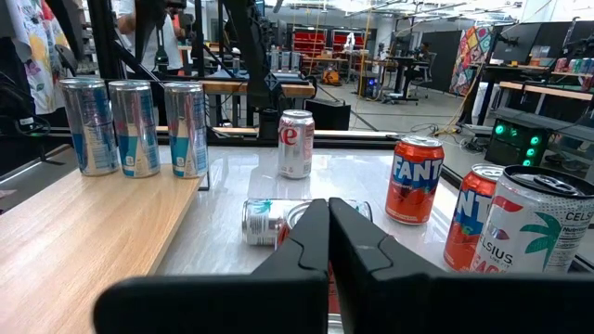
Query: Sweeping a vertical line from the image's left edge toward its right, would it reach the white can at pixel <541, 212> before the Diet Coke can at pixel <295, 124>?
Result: no
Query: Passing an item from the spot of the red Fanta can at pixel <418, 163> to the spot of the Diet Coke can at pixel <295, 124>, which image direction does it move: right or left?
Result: left
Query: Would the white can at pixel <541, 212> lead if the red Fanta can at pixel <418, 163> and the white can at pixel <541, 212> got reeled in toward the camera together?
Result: yes
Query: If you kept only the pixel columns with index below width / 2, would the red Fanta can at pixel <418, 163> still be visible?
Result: no
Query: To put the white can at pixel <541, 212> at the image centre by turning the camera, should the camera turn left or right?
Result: right
